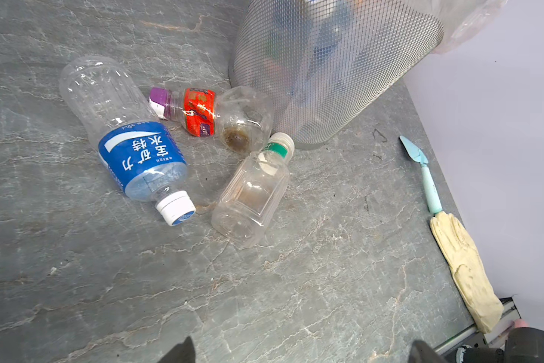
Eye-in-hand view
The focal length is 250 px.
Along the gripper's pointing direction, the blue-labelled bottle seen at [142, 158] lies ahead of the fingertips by 0.168 meters.
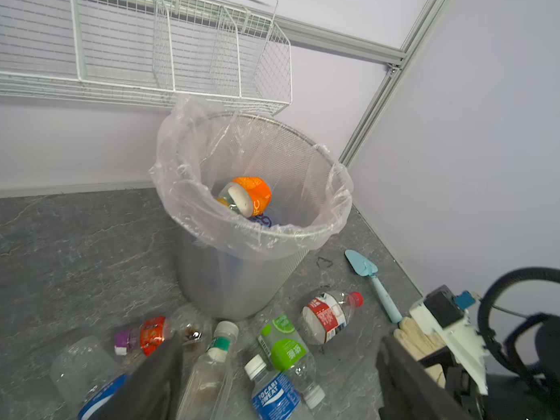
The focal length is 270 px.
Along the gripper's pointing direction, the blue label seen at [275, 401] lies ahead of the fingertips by 0.173 meters.
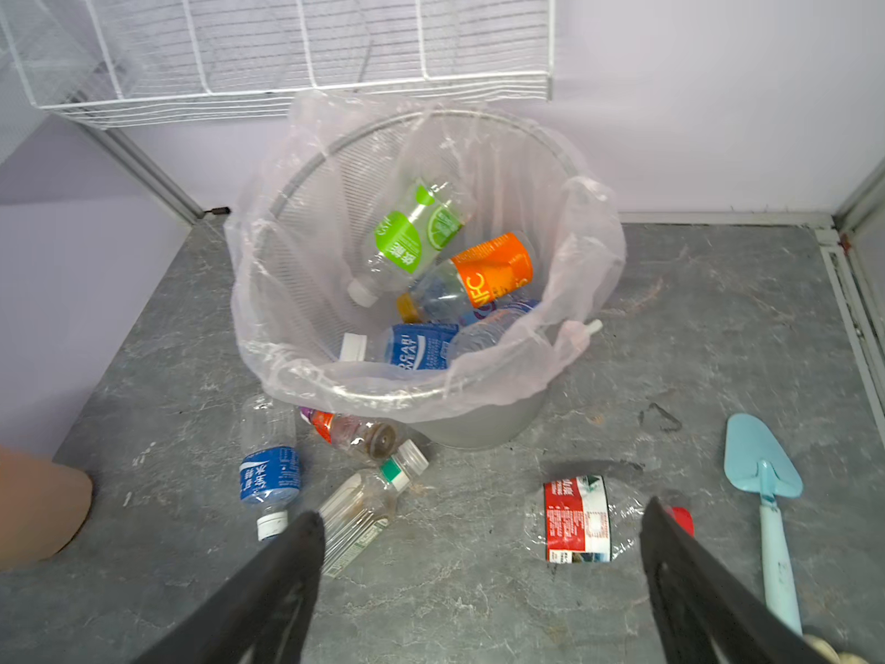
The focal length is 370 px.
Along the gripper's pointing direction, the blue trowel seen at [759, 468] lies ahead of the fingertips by 0.223 meters.
